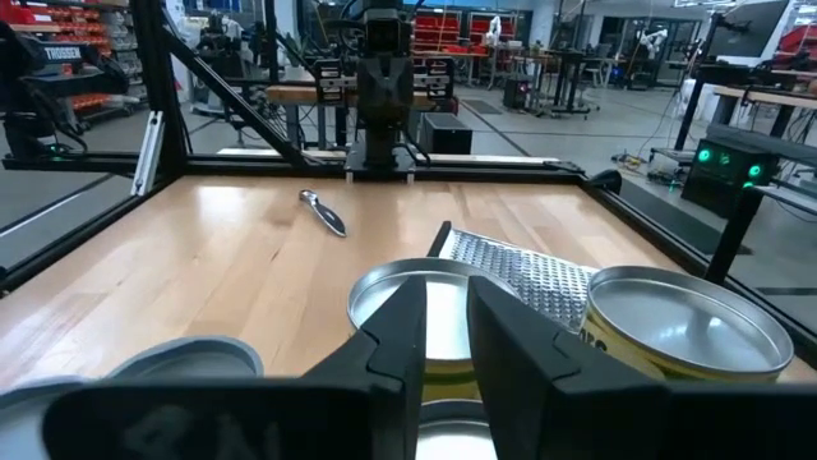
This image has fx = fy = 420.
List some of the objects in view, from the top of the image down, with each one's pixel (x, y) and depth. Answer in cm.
1. black monitor: [747, 30], 263.9 cm
2. black utility knife: [332, 220], 55.1 cm
3. metal grater: [555, 288], 32.4 cm
4. yellow metal can: [660, 323], 24.4 cm

